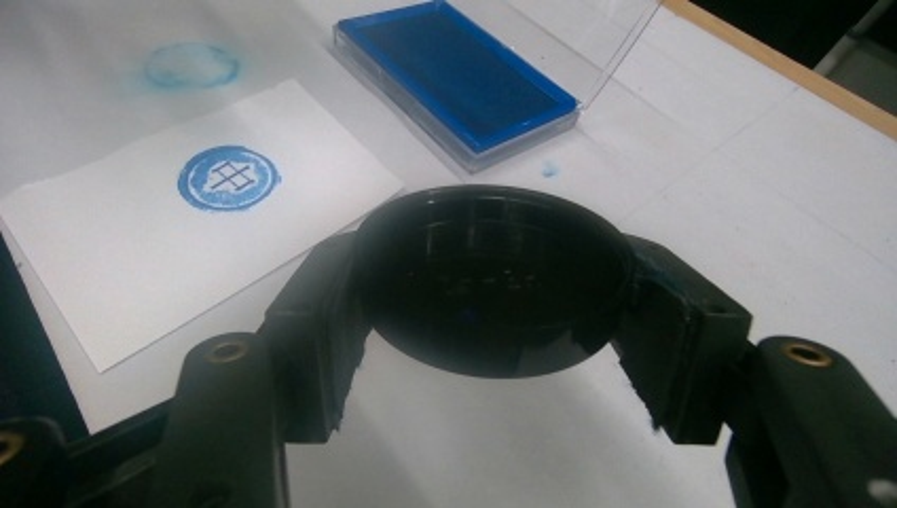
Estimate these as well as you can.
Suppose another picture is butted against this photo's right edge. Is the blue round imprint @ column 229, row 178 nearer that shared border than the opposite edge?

no

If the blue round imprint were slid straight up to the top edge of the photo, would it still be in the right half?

no

